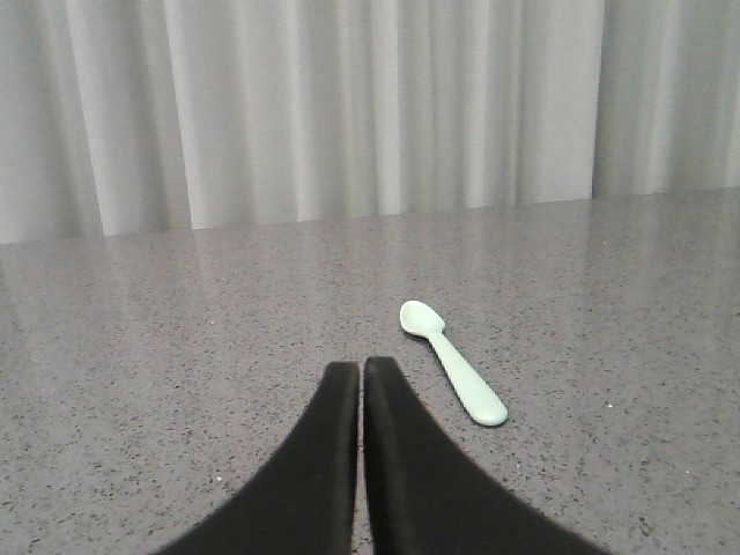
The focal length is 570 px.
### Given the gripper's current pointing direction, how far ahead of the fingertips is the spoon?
about 28.4 centimetres

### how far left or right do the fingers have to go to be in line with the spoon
right: 5.2 centimetres

